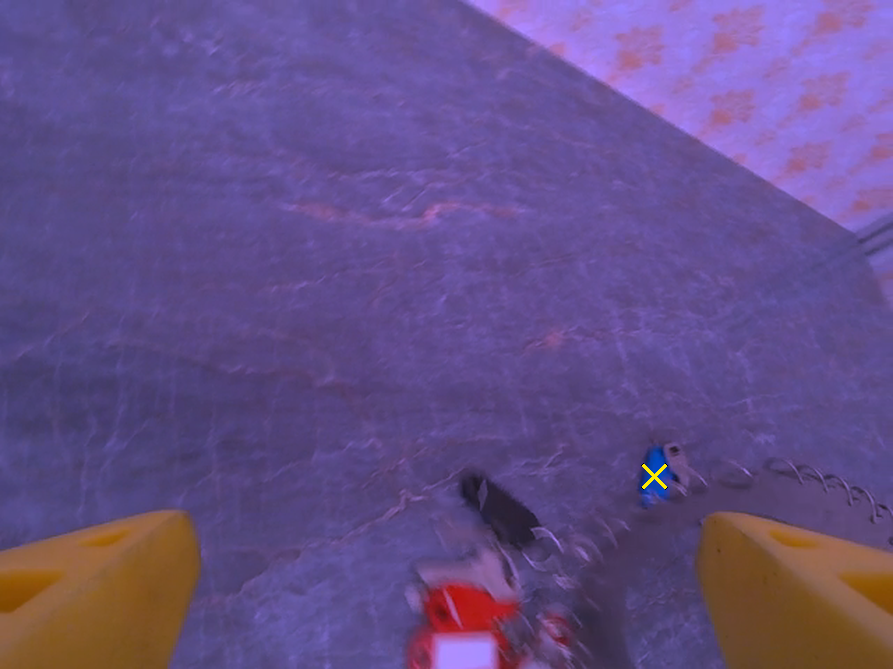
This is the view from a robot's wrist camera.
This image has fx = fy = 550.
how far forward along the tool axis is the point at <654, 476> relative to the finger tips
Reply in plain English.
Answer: 0.200m.
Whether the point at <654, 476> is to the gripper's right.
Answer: yes
